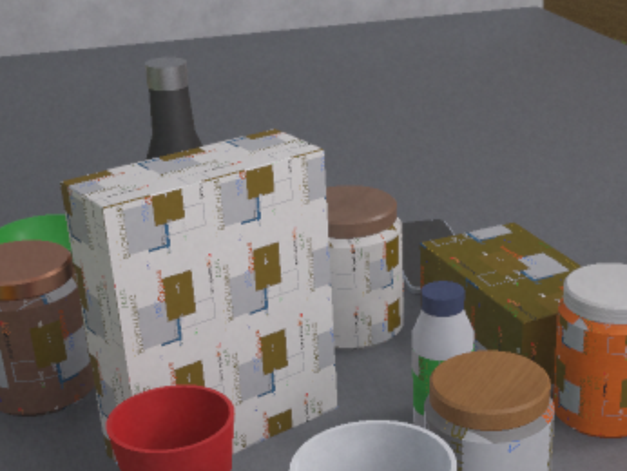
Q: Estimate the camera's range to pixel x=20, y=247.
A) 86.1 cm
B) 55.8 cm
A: A
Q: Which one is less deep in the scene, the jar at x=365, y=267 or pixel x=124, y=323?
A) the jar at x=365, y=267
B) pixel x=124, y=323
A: B
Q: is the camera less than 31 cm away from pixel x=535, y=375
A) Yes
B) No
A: B
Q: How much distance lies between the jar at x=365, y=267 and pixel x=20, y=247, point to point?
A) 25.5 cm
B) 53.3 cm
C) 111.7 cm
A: A
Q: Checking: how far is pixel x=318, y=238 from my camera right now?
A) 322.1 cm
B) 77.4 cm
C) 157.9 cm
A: B
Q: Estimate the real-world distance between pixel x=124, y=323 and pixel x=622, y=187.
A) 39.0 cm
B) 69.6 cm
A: B
